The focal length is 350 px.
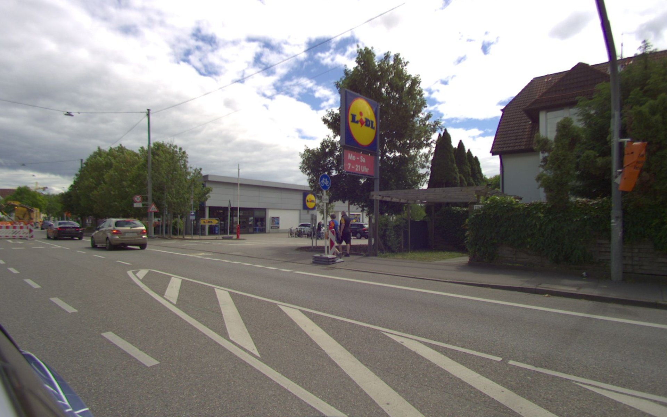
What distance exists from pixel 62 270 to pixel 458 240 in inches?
637

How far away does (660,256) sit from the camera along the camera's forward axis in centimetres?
831

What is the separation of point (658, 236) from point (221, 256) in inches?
562

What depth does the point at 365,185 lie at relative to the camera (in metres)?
19.6

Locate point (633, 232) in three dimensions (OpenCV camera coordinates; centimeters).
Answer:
(745, 59, 848)

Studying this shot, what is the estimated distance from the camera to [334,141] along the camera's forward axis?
21.6 meters

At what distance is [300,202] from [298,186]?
2.63 m

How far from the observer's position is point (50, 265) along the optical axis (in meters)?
10.7

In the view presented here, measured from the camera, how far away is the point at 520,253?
10.4 m

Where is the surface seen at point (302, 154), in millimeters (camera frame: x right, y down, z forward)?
(-1514, -3031, 20319)

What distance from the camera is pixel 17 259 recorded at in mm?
12221

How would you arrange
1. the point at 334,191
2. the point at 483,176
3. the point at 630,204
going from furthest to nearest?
the point at 483,176
the point at 334,191
the point at 630,204

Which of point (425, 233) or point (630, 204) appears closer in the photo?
point (630, 204)

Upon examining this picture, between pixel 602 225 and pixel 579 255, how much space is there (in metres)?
0.94

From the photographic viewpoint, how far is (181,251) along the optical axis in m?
17.3

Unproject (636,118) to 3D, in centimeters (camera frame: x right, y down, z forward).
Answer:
(721, -202, 810)

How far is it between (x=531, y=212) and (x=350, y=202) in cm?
1112

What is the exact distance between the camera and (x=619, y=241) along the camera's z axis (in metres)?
8.37

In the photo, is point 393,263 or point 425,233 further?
point 425,233

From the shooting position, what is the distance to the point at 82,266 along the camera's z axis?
34.0 feet

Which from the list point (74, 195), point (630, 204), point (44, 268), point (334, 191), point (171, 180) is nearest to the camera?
point (630, 204)

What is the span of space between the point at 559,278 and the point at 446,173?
10.1m

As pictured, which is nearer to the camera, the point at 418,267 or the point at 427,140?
the point at 418,267
